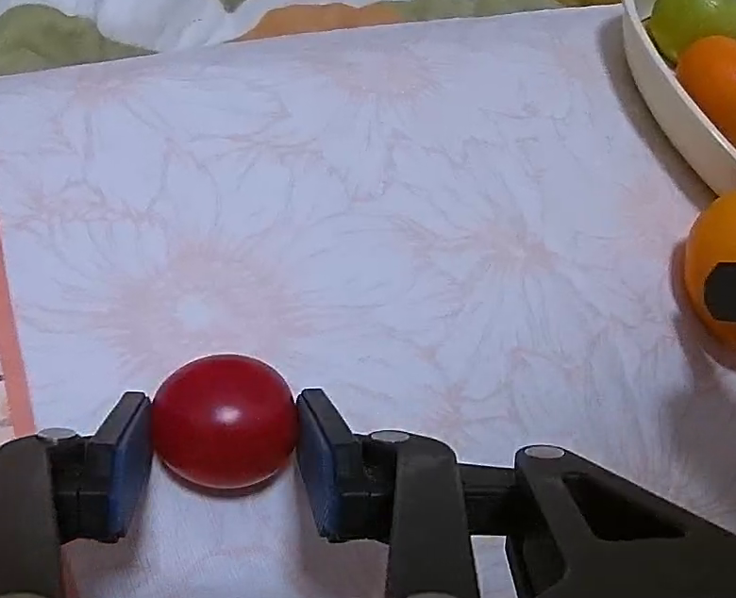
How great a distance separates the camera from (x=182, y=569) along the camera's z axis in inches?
5.97

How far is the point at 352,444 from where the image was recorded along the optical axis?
12.1cm

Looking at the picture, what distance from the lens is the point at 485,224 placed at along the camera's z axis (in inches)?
9.28

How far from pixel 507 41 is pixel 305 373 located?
7.67 inches

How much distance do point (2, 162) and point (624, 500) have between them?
18.8 cm

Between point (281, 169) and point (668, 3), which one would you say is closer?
point (281, 169)

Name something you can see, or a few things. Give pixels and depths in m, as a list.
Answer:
- cherry tomato [223,422]: 0.144 m
- floral cloth [322,176]: 0.224 m

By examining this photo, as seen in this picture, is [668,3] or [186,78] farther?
[668,3]

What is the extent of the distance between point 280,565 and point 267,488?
2.0 cm

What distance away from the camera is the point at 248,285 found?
196mm

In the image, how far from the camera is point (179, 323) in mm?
183

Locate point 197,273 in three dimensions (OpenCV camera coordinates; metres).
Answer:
(-0.047, -0.007, 0.192)

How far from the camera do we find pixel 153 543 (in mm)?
152

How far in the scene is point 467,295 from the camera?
218mm

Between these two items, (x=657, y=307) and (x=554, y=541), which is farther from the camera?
(x=657, y=307)

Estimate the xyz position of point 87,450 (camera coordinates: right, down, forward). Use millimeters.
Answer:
(-46, 26, 109)

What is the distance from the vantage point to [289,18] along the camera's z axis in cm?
52.1
